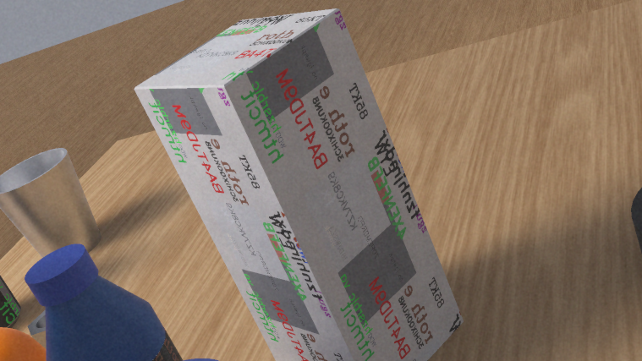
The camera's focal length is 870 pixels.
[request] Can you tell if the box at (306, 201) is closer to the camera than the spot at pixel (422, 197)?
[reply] yes
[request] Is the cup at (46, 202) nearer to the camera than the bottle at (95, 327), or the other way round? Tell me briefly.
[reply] the bottle
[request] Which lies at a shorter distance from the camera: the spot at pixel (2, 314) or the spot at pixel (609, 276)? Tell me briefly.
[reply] The spot at pixel (609, 276), it seems.
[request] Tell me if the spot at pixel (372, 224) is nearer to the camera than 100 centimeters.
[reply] yes
